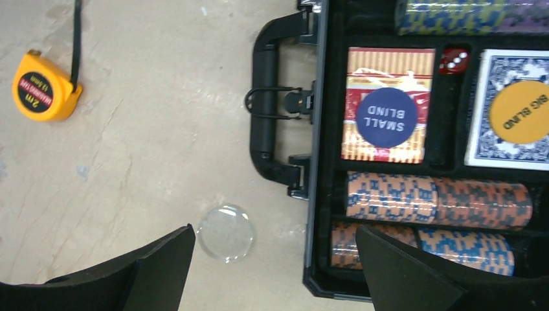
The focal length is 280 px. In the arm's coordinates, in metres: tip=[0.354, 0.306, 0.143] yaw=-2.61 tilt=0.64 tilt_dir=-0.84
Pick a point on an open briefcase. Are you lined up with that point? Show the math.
Open briefcase: pixel (321, 195)
Going straight down, the gripper lands at: (291, 191)
Offset right in the picture: about 0.024 m
Offset up in the picture: about -0.004 m
Picture right, in the arm's axes = (cos(yaw), sin(yaw)) = (cos(-2.61), sin(-2.61)) = (-0.862, -0.507)
Picture up, in the arm's axes = (-sin(yaw), cos(yaw)) = (0.507, -0.862)
Move = offset right * picture right + offset up * picture up = 0.024 * (-0.862, -0.507) + (-0.004) * (0.507, -0.862) = (-0.023, -0.009) m
Goal = tip + move = (0.354, 0.306) + (-0.023, -0.009) = (0.331, 0.297) m
Length of the move = sqrt((-0.023)^2 + (-0.009)^2) = 0.025 m
Lined up (within 0.02 m)? 0.025 >= 0.02, so no
